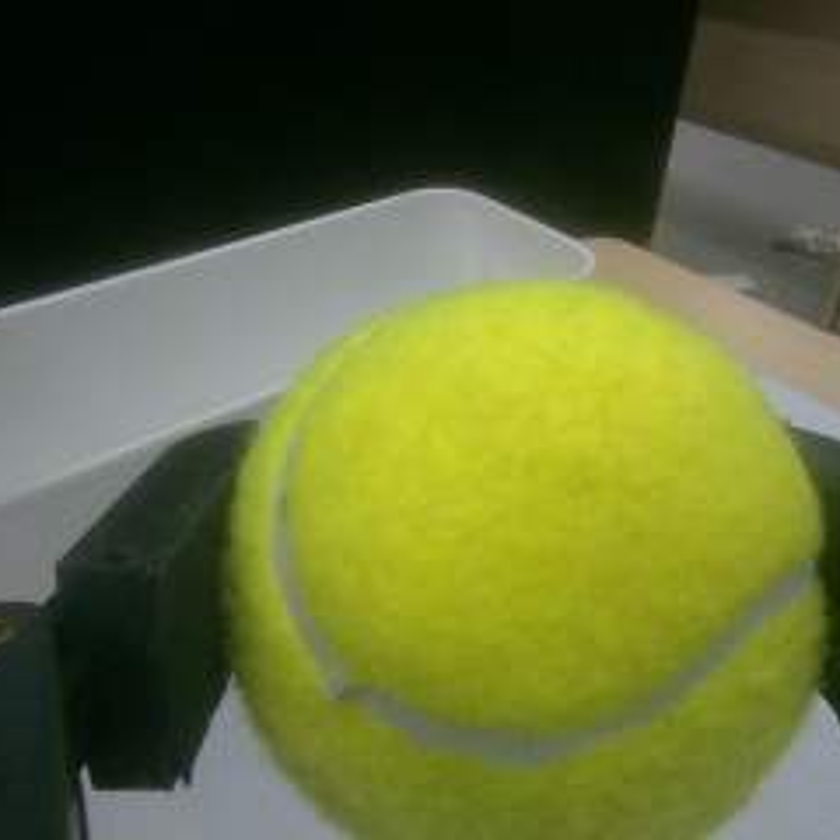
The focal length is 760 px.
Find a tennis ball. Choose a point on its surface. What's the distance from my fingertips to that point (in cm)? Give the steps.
Where the fingertips would meet: at (500, 463), depth: about 11.2 cm
Tennis ball: at (526, 593), depth: about 6.6 cm
Forward = object depth - fingertip depth = 6.6 - 11.2 = -4.6 cm
Right of the fingertips: about -0.1 cm
Down from the fingertips: about 0.8 cm
Distance = sqrt(forward^2 + right^2 + down^2) = sqrt((-4.6)^2 + (-0.1)^2 + 0.8^2) = 4.7 cm
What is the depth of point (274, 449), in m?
0.08
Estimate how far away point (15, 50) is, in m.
0.87
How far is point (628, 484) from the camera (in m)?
0.07
